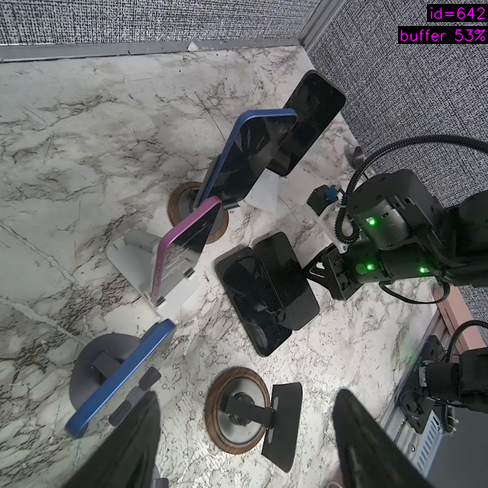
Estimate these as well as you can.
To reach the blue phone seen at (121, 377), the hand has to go left.
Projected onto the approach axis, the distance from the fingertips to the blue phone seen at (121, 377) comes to 1.5 inches.
